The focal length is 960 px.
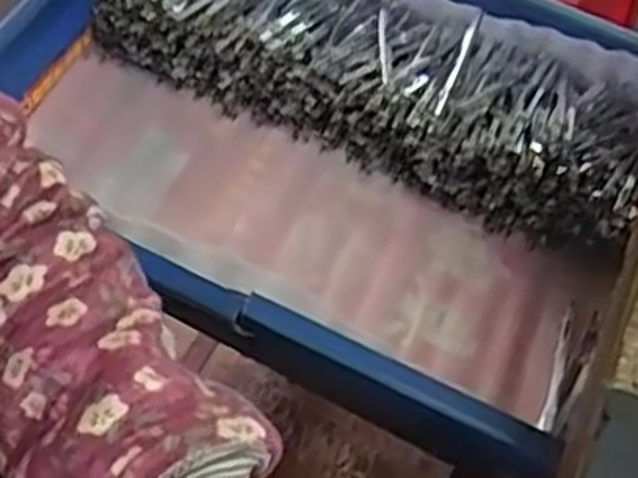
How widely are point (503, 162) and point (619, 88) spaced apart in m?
0.099

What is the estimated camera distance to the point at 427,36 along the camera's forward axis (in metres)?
0.638

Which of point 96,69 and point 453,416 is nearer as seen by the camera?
point 453,416

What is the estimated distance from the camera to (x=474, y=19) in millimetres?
639

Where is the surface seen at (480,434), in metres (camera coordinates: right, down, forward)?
(0.076, 0.092, 0.450)

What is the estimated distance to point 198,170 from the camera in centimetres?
61.5

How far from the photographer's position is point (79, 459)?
247 mm

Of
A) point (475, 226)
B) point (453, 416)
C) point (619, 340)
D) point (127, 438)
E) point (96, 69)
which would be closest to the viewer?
point (127, 438)

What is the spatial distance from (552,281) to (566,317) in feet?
0.098

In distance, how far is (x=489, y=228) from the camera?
0.591m

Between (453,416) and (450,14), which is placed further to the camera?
(450,14)

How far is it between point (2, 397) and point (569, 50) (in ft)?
1.494

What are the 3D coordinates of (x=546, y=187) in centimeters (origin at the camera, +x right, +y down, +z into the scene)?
(13.3, -3.0, 56.6)

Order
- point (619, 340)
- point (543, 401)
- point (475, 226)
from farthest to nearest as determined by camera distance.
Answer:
point (475, 226), point (543, 401), point (619, 340)

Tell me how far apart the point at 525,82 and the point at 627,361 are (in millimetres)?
293

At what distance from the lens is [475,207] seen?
1.936 ft

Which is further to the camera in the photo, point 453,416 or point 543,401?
point 543,401

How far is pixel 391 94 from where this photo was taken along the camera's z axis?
58.5cm

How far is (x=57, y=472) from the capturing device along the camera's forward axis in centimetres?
25.7

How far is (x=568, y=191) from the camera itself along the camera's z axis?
22.15 inches

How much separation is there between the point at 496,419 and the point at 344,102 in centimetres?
23.8

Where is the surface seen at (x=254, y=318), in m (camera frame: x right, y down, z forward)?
(-0.032, 0.039, 0.471)

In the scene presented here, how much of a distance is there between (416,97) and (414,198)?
63mm
